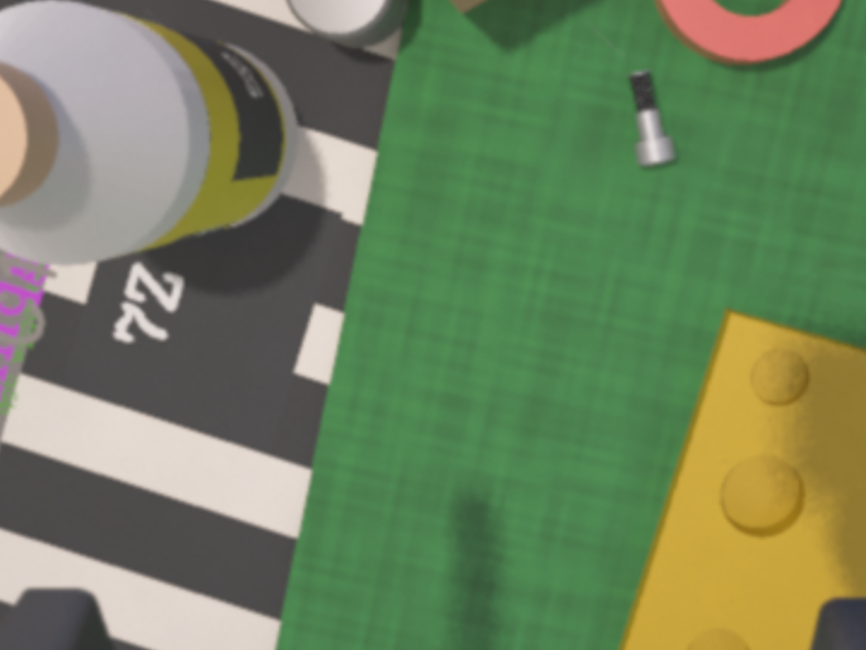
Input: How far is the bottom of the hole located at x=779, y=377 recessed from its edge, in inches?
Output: about 0.2 inches
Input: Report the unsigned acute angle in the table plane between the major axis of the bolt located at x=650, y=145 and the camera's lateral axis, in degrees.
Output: about 77°
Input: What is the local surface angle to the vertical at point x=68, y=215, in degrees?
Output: about 31°
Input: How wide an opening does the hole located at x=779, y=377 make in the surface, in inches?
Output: about 0.7 inches
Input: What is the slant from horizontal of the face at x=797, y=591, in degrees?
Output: about 0°
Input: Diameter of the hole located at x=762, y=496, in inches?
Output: about 1.1 inches
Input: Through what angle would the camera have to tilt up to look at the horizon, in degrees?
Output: about 78°
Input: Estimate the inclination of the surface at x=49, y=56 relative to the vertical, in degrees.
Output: about 31°
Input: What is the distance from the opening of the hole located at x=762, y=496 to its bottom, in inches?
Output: about 0.3 inches
